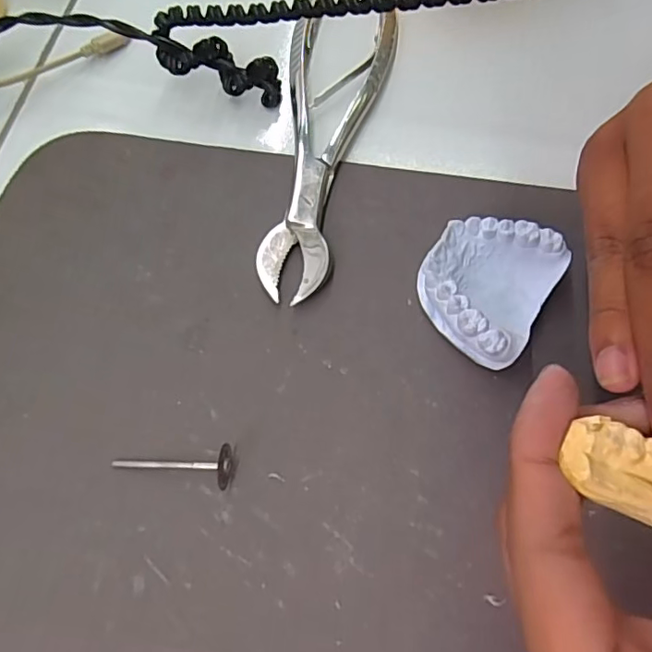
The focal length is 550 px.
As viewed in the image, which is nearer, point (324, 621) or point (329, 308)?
point (324, 621)

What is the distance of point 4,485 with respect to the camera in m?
0.20

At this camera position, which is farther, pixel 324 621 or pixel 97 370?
pixel 97 370

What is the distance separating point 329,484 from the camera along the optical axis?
8.40 inches

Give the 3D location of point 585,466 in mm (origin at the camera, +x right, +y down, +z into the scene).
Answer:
(62, 33, 137)

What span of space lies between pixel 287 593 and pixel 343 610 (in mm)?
19

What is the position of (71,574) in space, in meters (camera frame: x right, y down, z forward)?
(-0.086, 0.082, 0.196)

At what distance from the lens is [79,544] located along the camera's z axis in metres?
0.20

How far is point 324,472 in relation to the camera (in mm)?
215

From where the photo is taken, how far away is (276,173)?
0.26 meters

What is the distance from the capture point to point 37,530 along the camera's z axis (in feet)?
0.66

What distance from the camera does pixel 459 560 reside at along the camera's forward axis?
0.21 meters

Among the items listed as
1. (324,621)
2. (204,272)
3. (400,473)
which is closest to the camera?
(324,621)

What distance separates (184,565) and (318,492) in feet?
0.17

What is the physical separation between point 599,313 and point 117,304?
0.18 metres

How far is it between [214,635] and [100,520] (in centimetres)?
5.6

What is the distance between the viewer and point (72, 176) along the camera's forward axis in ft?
0.83

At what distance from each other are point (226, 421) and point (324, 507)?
1.91 inches

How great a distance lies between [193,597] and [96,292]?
0.406 feet

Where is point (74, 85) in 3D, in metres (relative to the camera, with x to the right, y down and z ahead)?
(-0.132, -0.127, 0.275)

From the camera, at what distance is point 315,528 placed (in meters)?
0.21

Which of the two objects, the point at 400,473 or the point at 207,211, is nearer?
the point at 400,473

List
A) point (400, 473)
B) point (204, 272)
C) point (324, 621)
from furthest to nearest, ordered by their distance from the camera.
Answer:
point (204, 272), point (400, 473), point (324, 621)
